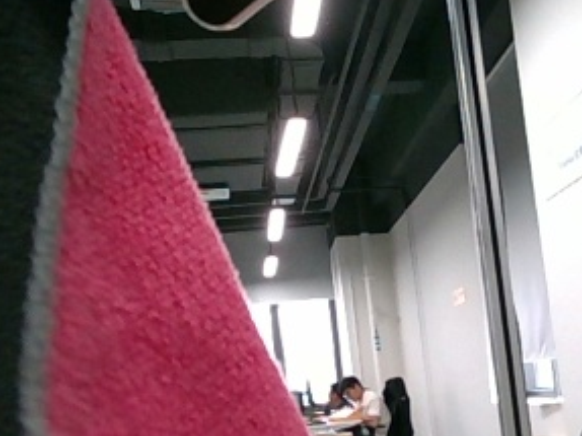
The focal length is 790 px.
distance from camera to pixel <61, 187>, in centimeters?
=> Approximately 12.9 centimeters.
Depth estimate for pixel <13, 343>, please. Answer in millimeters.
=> About 140 millimeters from the camera.
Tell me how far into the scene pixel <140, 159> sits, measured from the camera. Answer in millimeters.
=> Somewhere near 138 millimeters.
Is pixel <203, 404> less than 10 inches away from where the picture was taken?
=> Yes
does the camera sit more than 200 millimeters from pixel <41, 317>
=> No
